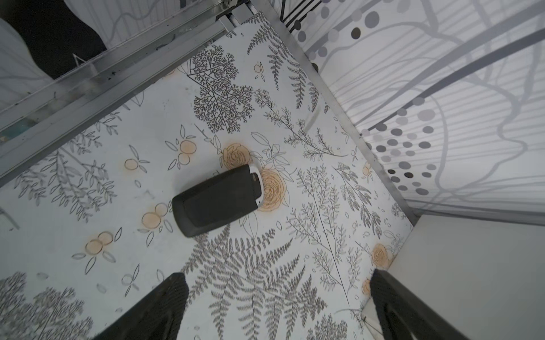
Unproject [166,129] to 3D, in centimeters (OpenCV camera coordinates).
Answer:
(-9.4, -3.4, 16.4)

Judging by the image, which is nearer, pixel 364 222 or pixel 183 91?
pixel 183 91

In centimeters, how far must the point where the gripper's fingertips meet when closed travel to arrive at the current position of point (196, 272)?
10.0

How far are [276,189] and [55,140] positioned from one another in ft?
0.577

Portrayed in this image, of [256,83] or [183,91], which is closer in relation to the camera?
[183,91]

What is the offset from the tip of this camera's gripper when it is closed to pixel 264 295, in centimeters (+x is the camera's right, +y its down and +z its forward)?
(-1.1, 6.3, 9.0)

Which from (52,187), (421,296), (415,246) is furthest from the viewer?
(415,246)

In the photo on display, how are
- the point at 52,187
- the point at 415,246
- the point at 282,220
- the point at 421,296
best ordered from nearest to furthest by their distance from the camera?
the point at 52,187
the point at 282,220
the point at 421,296
the point at 415,246

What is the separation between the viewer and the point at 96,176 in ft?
0.466

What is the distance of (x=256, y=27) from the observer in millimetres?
209

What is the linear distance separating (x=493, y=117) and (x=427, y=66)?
0.251 feet

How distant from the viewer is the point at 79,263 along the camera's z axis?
13.3 centimetres

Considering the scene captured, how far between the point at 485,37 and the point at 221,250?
0.907 ft

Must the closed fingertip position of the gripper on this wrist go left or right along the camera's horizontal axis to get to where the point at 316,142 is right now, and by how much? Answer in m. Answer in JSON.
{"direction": "right", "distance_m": 0.049}

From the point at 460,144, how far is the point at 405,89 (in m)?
0.084

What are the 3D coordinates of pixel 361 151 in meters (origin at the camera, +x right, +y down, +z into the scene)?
(0.118, -0.025, 0.263)

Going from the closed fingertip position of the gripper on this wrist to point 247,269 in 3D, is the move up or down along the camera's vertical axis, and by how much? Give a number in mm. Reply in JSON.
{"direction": "down", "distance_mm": 36}

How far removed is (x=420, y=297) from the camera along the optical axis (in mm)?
219

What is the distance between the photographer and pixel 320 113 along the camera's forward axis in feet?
0.776

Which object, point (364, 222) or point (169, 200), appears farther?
point (364, 222)

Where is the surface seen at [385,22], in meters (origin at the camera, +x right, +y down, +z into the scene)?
(0.107, -0.137, 0.187)

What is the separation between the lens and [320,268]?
214mm

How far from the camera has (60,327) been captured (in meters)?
0.127

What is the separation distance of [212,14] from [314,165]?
0.594 feet

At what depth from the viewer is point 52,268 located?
12.8cm

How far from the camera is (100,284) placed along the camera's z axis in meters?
0.137

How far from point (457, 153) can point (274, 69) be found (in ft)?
0.753
